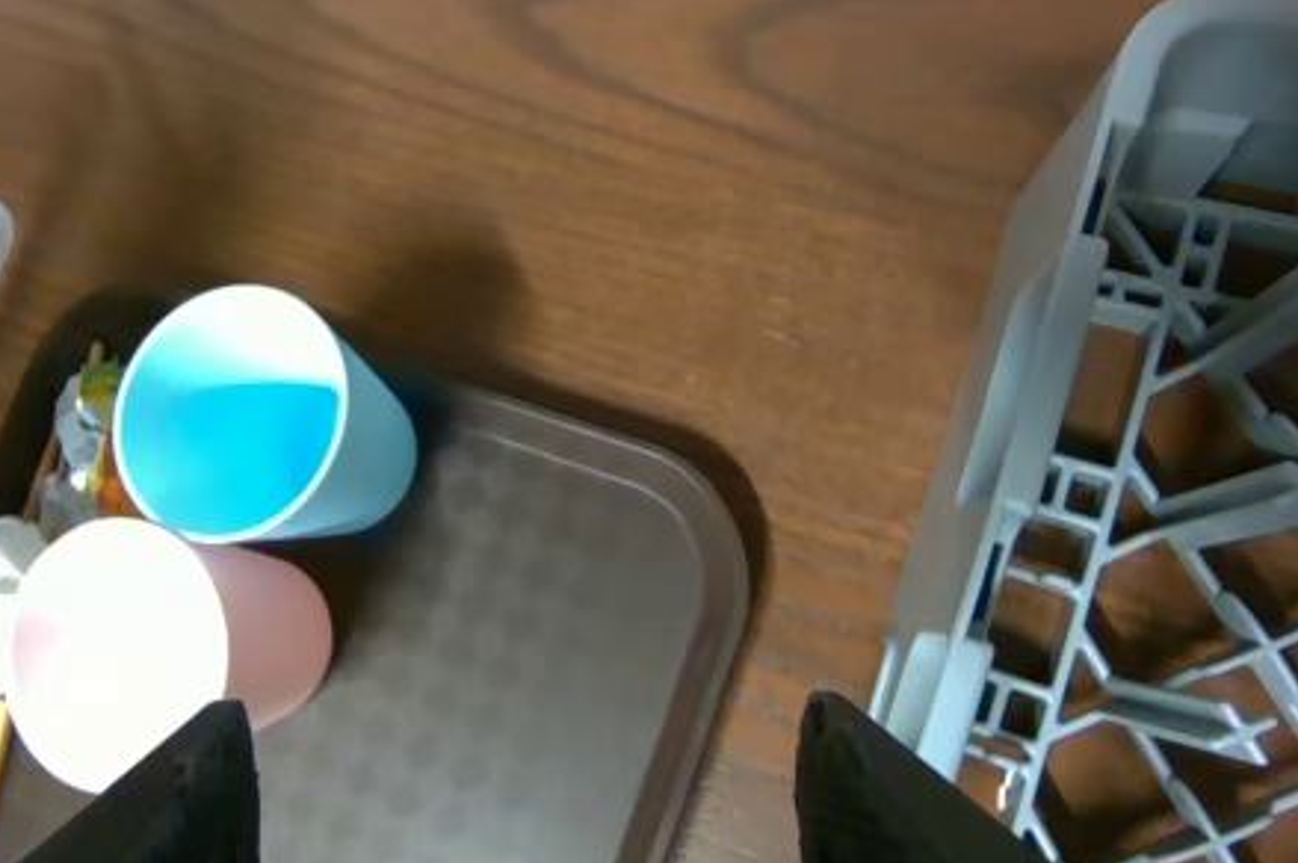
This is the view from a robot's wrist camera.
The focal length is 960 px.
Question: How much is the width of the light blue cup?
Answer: 8.5 centimetres.

